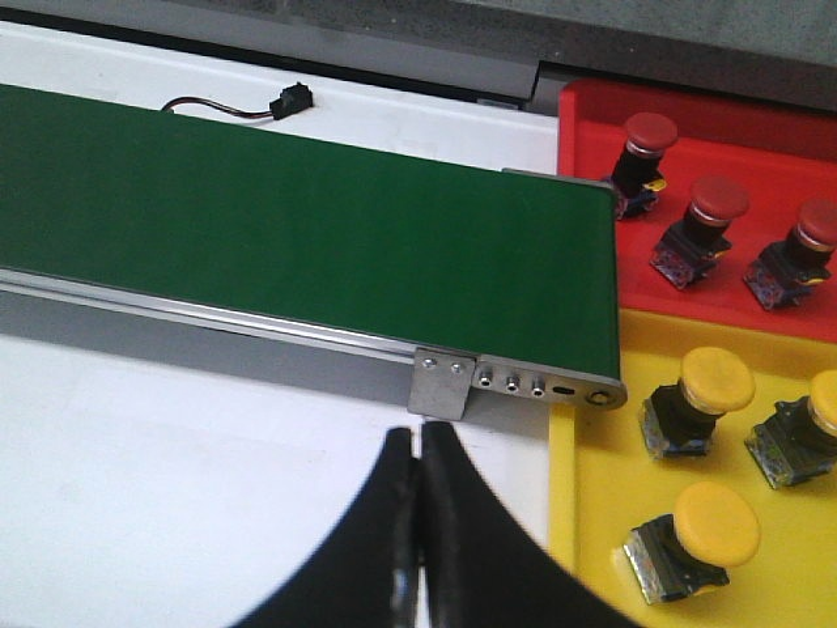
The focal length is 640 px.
The alignment correction needed for the yellow button at pixel 716,523 in the gripper's frame is 129 millimeters right and 123 millimeters down.
Measured left/right from the fingertips, the red button at pixel 651,131 sits 163 millimeters right.
The forward distance from the fingertips along the gripper's axis to the yellow button at pixel 716,523 is 138 millimeters.
To be level with the red button at pixel 651,131, the gripper must still advance 376 millimeters.
In image space, the end effector points at the red button at pixel 651,131 after moving up.
